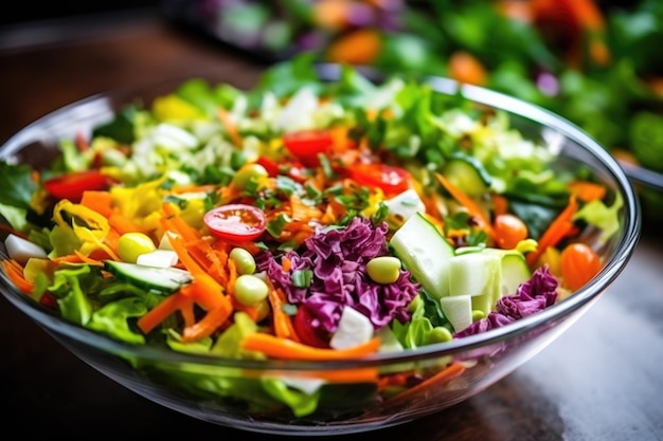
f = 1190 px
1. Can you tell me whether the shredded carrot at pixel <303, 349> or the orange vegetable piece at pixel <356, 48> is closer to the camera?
shredded carrot
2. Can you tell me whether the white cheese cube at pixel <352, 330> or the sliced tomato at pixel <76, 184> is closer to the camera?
white cheese cube
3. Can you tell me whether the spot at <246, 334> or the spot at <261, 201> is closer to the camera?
spot at <246, 334>
